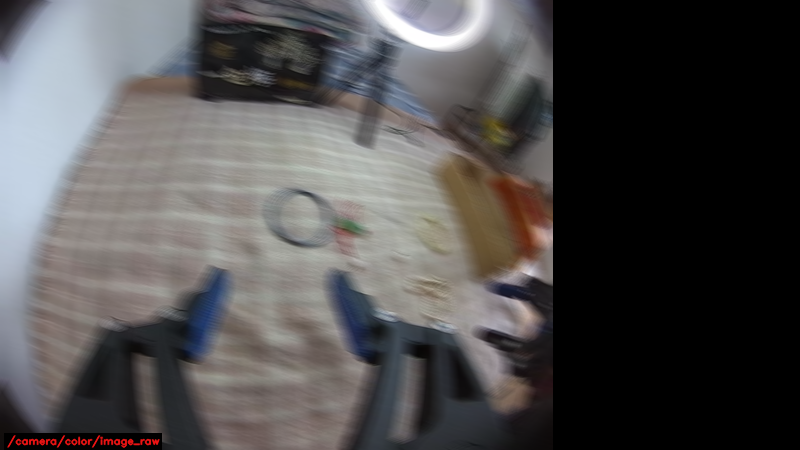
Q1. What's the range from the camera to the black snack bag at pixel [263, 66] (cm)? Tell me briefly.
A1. I'd estimate 29.2cm.

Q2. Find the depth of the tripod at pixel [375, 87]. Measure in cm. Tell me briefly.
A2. The depth is 28.7cm.

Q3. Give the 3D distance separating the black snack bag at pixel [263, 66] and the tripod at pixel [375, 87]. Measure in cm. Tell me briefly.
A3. Looks like 19.5cm.

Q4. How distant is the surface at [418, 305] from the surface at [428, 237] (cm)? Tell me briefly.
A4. Approximately 10.5cm.

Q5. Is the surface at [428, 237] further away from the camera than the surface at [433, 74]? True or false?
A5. False

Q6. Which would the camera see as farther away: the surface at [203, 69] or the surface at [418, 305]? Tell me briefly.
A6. I think the surface at [203, 69].

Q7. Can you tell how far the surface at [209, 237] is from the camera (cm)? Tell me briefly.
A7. 20.0cm, roughly.

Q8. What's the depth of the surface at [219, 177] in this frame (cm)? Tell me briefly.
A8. Depth: 24.0cm.

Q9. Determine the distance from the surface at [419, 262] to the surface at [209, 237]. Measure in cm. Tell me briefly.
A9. That's roughly 25.9cm.

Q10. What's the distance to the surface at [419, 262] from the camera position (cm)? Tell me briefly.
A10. Looks like 23.2cm.

